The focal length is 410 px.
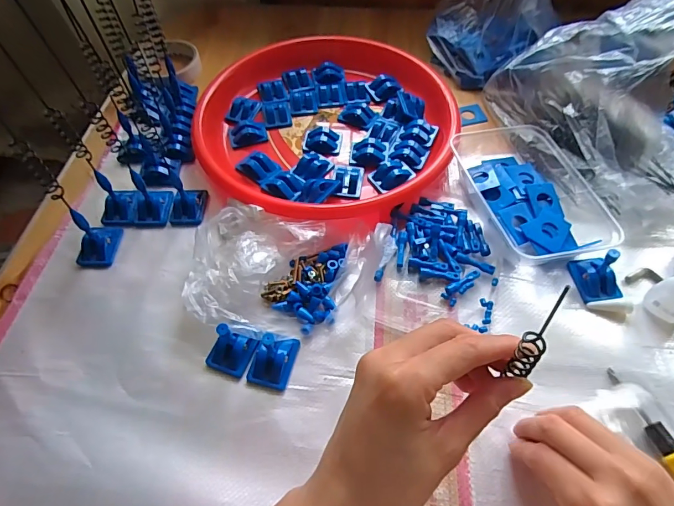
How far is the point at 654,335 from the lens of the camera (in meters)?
0.36

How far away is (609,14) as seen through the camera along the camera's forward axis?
427 millimetres

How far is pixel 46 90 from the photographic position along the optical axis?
845 mm

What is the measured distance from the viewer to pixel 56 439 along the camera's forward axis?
312 mm

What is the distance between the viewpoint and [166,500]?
0.29 meters

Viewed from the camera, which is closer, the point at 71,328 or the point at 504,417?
the point at 504,417

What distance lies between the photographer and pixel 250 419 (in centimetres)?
32.7

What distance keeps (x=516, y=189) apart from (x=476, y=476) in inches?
11.08

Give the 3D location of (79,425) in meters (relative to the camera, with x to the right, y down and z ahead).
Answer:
(-0.199, 0.133, 0.319)

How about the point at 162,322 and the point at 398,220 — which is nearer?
the point at 162,322

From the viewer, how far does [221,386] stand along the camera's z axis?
34.0 cm

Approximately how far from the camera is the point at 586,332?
0.36 metres

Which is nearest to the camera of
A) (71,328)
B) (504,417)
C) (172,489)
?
(172,489)

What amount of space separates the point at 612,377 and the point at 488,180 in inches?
8.51

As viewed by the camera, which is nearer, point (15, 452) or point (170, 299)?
point (15, 452)

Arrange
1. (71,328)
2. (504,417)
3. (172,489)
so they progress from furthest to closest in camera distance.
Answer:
(71,328) > (504,417) > (172,489)

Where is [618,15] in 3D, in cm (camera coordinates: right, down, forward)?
(28.7, -24.2, 42.0)

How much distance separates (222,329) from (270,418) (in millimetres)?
80

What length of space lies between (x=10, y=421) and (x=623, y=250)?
1.848 ft

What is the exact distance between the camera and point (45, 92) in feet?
2.76

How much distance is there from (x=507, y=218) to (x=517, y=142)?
120 millimetres

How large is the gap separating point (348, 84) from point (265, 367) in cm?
37.4

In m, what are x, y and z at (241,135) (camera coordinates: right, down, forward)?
(-0.114, -0.141, 0.496)
